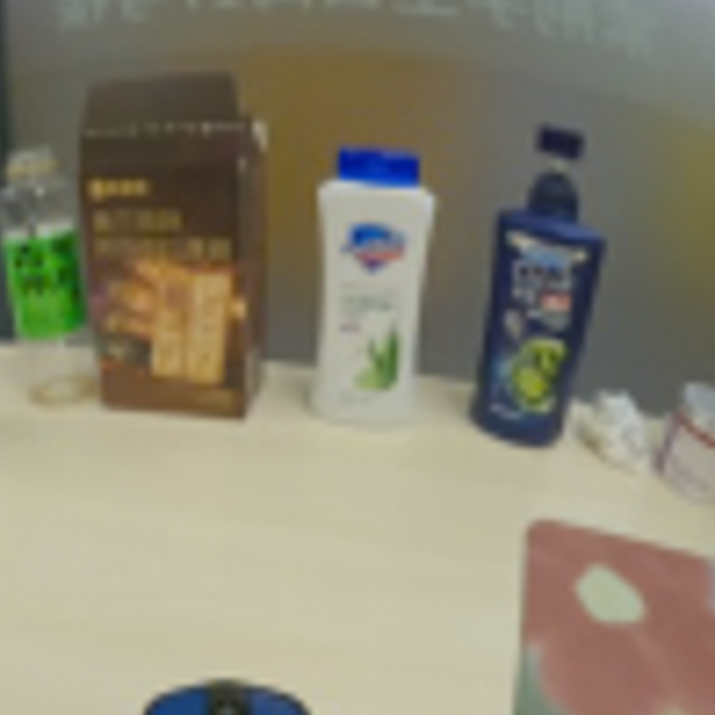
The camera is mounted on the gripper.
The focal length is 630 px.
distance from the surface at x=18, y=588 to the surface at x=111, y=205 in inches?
10 in.
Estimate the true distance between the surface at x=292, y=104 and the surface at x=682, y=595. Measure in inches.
20 in.
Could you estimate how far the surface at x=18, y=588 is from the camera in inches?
11 in.
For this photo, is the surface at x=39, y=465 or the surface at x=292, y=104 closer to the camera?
The surface at x=39, y=465.
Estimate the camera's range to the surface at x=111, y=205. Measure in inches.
16 in.
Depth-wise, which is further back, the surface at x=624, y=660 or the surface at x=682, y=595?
The surface at x=682, y=595.
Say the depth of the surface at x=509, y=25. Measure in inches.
21 in.
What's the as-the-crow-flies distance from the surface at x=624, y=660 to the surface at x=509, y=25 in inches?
21 in.
